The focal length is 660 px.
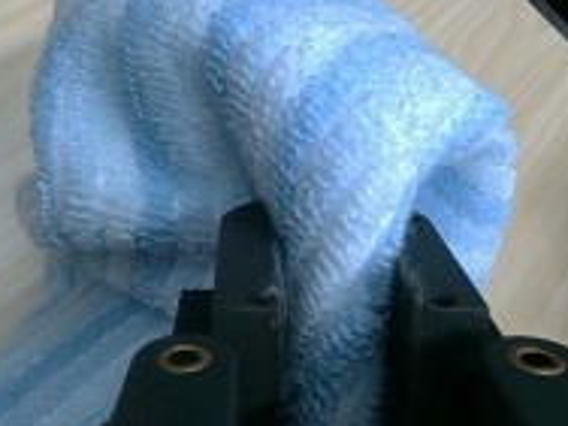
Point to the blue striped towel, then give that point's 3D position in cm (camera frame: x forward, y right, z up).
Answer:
[273, 107], at (9.2, -0.2, 1.5)

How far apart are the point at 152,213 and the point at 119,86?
0.02m

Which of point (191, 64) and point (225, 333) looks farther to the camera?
point (191, 64)

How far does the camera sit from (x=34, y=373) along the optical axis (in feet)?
0.68

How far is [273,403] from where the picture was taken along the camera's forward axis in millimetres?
78

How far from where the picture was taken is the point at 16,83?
0.853 feet

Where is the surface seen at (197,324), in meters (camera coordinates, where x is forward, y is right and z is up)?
(0.084, -0.011, -0.014)

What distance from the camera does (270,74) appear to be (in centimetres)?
9.3

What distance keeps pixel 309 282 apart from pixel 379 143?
0.02 meters

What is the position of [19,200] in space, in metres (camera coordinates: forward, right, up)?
(0.240, -0.098, 0.004)

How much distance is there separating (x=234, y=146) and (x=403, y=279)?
0.04 m

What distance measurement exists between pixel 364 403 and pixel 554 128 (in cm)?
33.7

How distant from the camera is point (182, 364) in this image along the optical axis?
7.2 cm

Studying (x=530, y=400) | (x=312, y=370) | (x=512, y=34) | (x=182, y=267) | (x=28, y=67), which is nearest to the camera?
(x=530, y=400)

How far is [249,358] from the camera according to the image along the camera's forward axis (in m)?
0.08

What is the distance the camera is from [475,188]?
0.403ft

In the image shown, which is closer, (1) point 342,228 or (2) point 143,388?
(2) point 143,388

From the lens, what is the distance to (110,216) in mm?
120
